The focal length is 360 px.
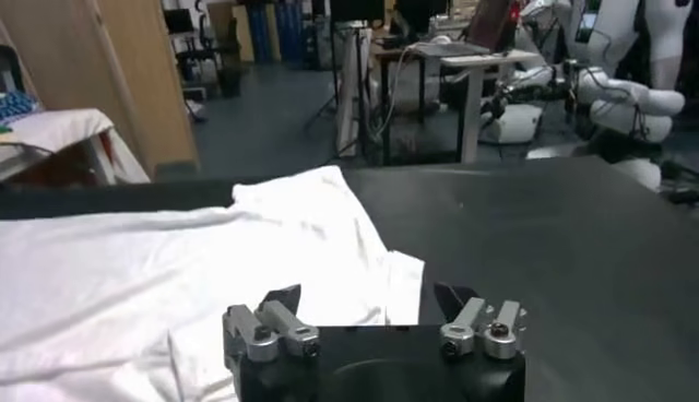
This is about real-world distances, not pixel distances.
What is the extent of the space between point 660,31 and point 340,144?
1.786 metres

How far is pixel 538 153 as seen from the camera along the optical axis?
6.094ft

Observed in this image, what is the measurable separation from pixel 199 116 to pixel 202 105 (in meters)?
0.474

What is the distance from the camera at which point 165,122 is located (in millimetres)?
2370

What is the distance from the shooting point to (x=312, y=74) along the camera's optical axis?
19.002 feet

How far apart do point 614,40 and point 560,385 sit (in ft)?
5.238

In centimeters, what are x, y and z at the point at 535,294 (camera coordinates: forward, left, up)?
(32.1, -16.6, -7.9)

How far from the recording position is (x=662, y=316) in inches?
11.43

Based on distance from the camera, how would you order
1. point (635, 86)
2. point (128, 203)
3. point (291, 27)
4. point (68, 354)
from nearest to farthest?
point (68, 354)
point (128, 203)
point (635, 86)
point (291, 27)

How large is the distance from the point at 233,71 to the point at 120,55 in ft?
9.864

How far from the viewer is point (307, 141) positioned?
3105 millimetres

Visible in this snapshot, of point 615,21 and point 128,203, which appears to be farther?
point 615,21

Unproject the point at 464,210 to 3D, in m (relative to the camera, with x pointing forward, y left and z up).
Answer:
(0.448, -0.142, -0.005)

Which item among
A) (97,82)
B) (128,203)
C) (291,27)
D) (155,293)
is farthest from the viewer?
(291,27)

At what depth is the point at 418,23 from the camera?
271.5cm

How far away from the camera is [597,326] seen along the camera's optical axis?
0.286m

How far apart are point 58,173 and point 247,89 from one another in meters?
4.413

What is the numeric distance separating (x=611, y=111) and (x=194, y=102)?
4161 millimetres

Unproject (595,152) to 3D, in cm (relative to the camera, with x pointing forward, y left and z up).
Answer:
(181.5, -124.7, 27.6)

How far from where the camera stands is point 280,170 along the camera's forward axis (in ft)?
8.555

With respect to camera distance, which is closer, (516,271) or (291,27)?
(516,271)

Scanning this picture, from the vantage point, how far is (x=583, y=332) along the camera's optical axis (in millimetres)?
282

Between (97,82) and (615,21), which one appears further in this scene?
(97,82)
